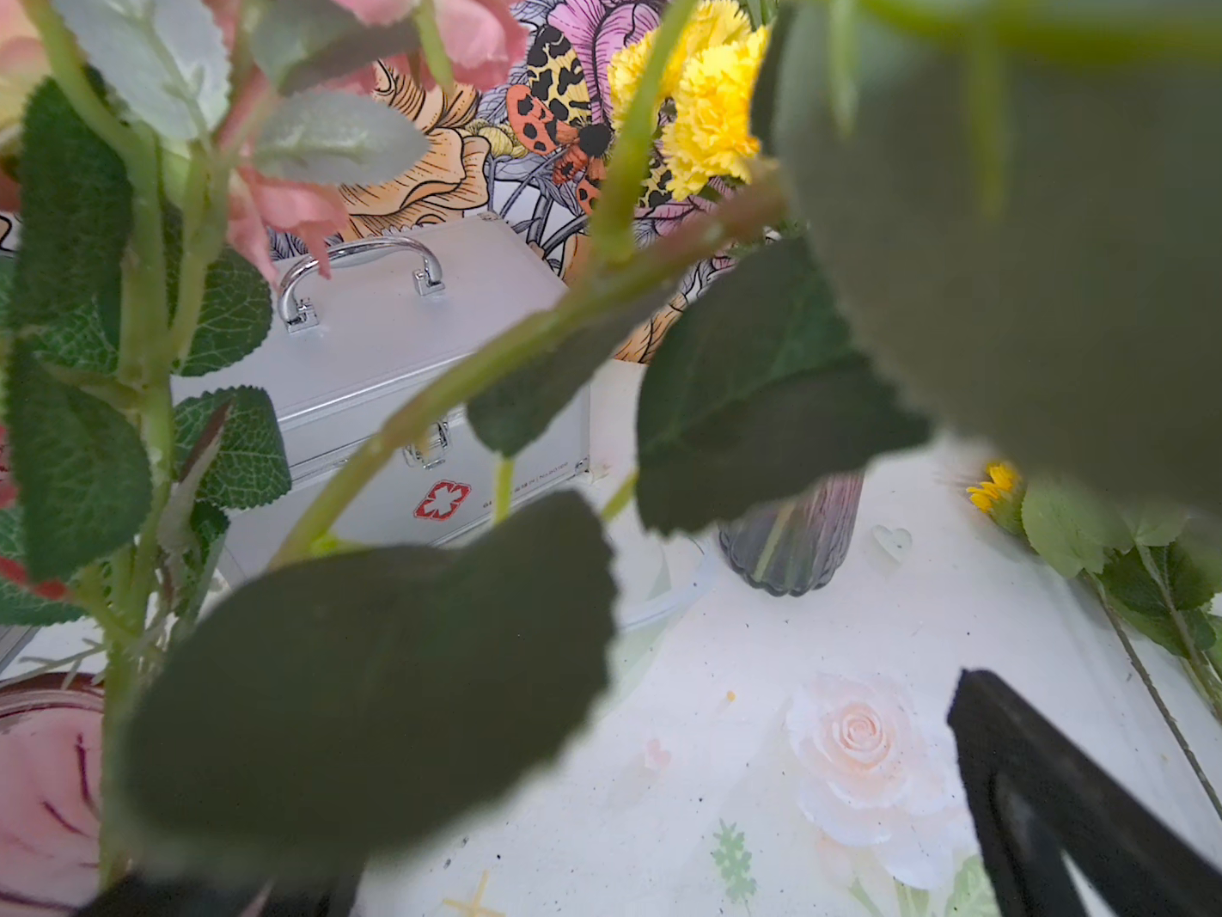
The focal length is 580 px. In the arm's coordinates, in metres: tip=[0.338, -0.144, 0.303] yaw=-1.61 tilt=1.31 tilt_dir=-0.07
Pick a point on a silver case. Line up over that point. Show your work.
Silver case: pixel (345, 370)
Where the gripper would land: (680, 712)
Offset right in the image ≈ -0.181 m
Offset up in the image ≈ 0.223 m
Image right, in the arm's axes = (cos(yaw), sin(yaw)) = (cos(-1.61), sin(-1.61)) = (-0.039, -0.999)
Image up, in the arm's axes = (-sin(yaw), cos(yaw)) = (0.999, -0.039)
Move = offset right × image right + offset up × image up = -0.181 × (-0.039, -0.999) + 0.223 × (0.999, -0.039) = (0.230, 0.172) m
Target = tip + move = (0.338, -0.144) + (0.230, 0.172) = (0.568, 0.028) m
Distance to move = √(0.230² + 0.172²) = 0.287 m
Lined up already (within 0.02 m)? 0.287 ≥ 0.02, so no
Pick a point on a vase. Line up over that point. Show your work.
Vase: pixel (785, 546)
Where the gripper would land: (680, 712)
Offset right in the image ≈ 0.102 m
Offset up in the image ≈ 0.196 m
Image right, in the arm's axes = (cos(yaw), sin(yaw)) = (cos(-1.61), sin(-1.61)) = (-0.039, -0.999)
Image up, in the arm's axes = (-sin(yaw), cos(yaw)) = (0.999, -0.039)
Move = offset right × image right + offset up × image up = 0.102 × (-0.039, -0.999) + 0.196 × (0.999, -0.039) = (0.192, -0.110) m
Target = tip + move = (0.338, -0.144) + (0.192, -0.110) = (0.530, -0.254) m
Distance to move = √(0.192² + (-0.110)²) = 0.221 m
Lined up already (within 0.02 m)? 0.221 ≥ 0.02, so no
